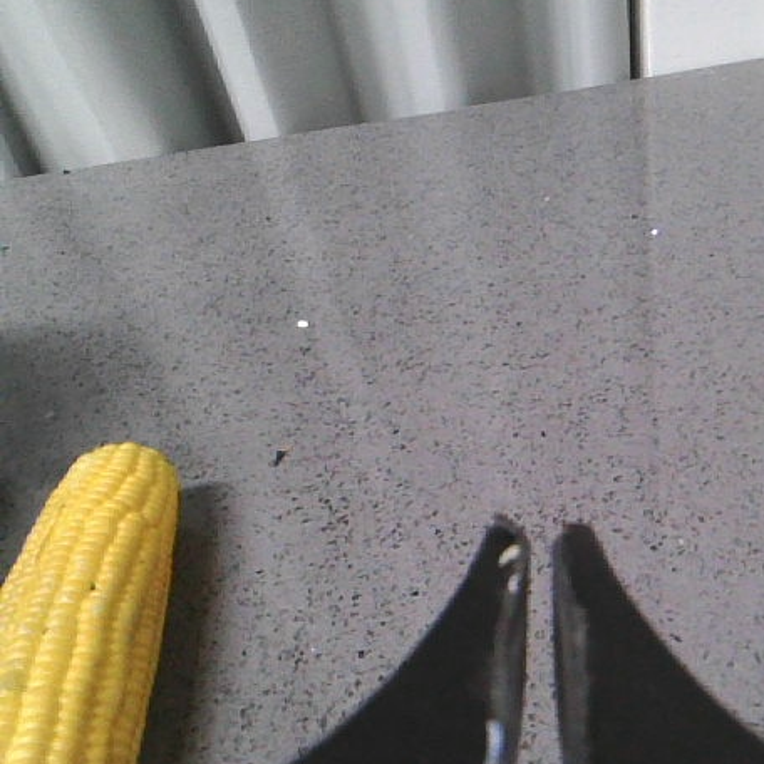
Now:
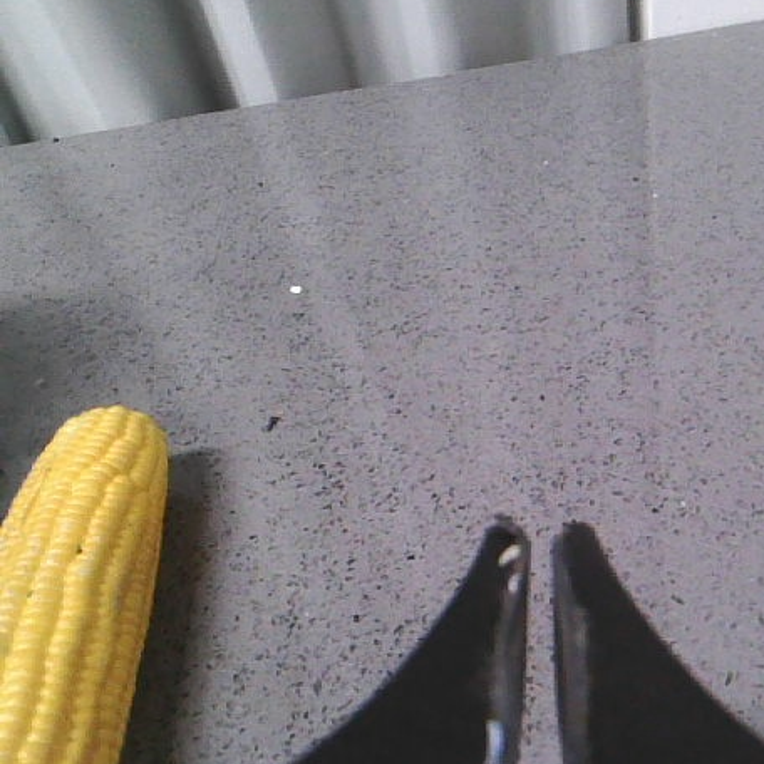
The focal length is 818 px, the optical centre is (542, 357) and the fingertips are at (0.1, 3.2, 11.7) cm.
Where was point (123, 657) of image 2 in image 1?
[134, 693]
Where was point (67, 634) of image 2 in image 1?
[80, 671]
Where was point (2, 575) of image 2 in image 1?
[17, 612]
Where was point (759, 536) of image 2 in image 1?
[756, 575]
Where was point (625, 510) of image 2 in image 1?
[624, 547]
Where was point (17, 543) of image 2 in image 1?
[32, 580]
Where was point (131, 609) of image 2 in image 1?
[142, 644]
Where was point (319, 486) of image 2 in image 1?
[324, 521]
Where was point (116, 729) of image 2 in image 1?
out of view
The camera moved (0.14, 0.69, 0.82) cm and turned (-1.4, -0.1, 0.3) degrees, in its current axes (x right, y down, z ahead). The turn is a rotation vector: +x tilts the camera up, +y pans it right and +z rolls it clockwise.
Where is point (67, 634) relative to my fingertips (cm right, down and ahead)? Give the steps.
In image 1: (80, 671)
Lens distortion: small
Without the rotation = (80, 671) rotated by (1.4, 0.1, -0.3) degrees = (88, 650)
Parallax in x = 88 - 67 = 21 px
Pixels from centre = 88 - 542 = -454 px
Depth = (focal length * move right - pixels from centre * move ahead) / parallax = (818 * 0.14 - (-454) * 0.82) / 21 = (114.52 - (-372.28)) / 21 = 486.8 / 21 = 23.2 cm
Right of the camera ≈ -13.3 cm
Down from the camera ≈ 7.8 cm
From the fingertips = (right, down, depth) - fingertips = (-13.3, 7.8, 23.2) - (0.1, 3.2, 11.7) = (-13.4, 4.6, 11.5) cm
Would closing now pinch that exact spot? no
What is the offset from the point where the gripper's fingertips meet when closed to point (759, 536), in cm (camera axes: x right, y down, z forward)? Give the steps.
In image 1: (756, 575)
Lens distortion: small, but the point shifts too little to triangulate reliably
Estimated depth ≈ 26.9 cm
Right of the camera = (x - centre x) * depth / focal length = (759 - 542) * 26.9 / 818 = 7.1 cm
Down from the camera = (y - centre y) * depth / focal length = (536 - 357) * 26.9 / 818 = 5.9 cm
From the fingertips = (right, down, depth) - fingertips = (7.1, 5.9, 26.9) - (0.1, 3.2, 11.7) = (7.0, 2.7, 15.2) cm
Would closing now pinch that exact spot? no
